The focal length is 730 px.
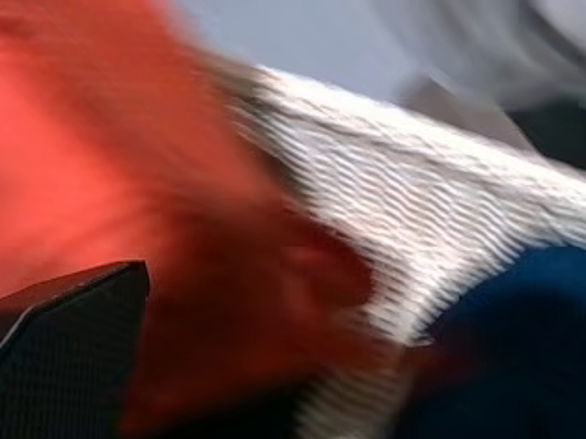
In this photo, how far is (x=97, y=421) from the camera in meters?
0.09

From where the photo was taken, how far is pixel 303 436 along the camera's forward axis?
30.6cm

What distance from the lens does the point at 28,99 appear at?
0.504 feet

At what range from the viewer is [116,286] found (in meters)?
0.10

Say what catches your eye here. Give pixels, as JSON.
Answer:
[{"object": "navy garment", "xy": [521, 404]}]

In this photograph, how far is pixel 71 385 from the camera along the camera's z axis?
0.09 m

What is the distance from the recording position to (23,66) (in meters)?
0.15
